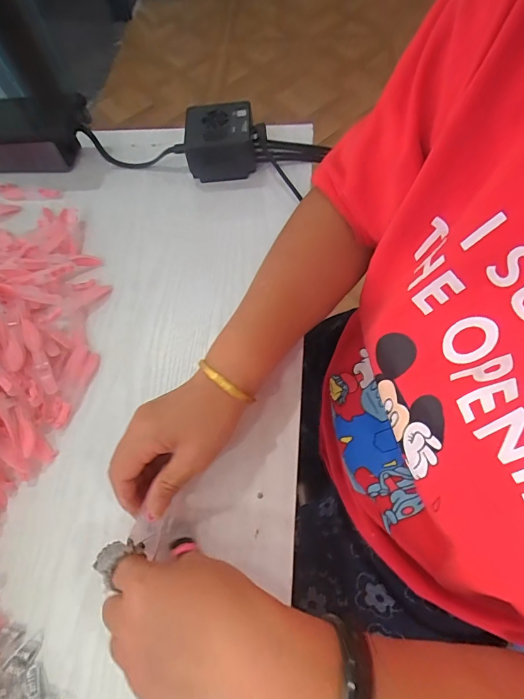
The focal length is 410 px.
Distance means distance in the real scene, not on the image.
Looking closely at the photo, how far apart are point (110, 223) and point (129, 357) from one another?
17.9 centimetres

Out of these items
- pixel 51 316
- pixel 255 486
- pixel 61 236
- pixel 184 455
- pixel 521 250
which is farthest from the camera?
pixel 61 236

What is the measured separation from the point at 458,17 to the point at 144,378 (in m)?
0.344

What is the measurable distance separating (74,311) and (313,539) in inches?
14.41

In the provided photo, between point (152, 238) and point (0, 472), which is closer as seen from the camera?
point (0, 472)

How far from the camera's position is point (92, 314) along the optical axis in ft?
1.376

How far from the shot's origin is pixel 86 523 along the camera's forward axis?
33.2cm

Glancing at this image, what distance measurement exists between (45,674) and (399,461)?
1.022 ft

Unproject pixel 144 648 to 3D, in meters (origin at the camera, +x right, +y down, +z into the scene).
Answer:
(-0.065, 0.165, 0.225)

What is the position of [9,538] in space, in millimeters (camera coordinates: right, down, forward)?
(-207, 155, 335)

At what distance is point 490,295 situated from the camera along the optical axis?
23.0cm

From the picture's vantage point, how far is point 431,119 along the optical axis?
24.0cm

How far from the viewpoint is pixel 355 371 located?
0.413 metres

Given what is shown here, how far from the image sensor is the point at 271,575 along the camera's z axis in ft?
0.994

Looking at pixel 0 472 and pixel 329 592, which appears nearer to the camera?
pixel 0 472

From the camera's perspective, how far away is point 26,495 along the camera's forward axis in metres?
0.348

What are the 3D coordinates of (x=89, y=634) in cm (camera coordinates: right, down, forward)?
(-12.6, 20.7, 29.6)

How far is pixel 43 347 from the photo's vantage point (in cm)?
38.3

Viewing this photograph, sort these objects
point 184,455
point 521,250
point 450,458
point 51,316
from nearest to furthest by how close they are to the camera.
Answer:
point 521,250, point 450,458, point 184,455, point 51,316

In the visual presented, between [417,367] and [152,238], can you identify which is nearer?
[417,367]

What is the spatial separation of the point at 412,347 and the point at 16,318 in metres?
0.359

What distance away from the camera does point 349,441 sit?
0.387 metres

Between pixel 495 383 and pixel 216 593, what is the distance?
19.6cm
